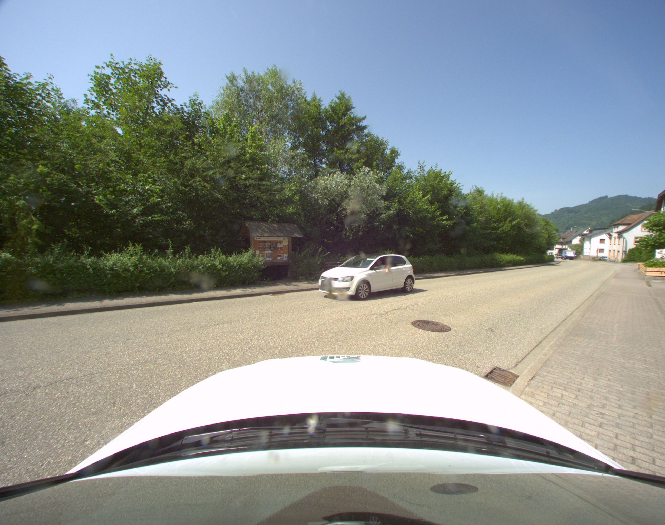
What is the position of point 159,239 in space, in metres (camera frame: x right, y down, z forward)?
(-7.00, -0.84, 9.80)

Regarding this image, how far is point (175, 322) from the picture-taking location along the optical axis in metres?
4.93

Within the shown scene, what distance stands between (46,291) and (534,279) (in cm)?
2183

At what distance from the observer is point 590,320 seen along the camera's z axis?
575 centimetres

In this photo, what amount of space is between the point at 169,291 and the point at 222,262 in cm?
182

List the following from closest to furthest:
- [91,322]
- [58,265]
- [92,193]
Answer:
[91,322]
[58,265]
[92,193]

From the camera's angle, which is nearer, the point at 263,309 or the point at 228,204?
the point at 263,309

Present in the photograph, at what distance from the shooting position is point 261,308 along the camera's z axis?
6331 millimetres

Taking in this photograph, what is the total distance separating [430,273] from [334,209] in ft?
25.9

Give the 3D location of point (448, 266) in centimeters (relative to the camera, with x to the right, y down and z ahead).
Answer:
(884, 41, 1984)

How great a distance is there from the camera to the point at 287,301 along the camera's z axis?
7.32 metres

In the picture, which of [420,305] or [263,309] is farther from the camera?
[420,305]

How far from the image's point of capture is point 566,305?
26.5ft

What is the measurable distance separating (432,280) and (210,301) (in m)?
11.4

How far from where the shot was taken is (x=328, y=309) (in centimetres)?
629

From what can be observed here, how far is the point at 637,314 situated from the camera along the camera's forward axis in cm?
656

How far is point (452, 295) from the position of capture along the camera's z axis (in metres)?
8.90

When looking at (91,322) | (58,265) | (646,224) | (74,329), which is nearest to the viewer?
(74,329)

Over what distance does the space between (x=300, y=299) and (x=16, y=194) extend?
7924 millimetres

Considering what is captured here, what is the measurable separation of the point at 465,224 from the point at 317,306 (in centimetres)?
1981

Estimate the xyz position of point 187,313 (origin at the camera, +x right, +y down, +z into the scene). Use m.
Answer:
(-3.47, 1.20, 5.78)

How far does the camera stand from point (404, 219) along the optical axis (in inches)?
697

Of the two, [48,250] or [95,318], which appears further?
[48,250]
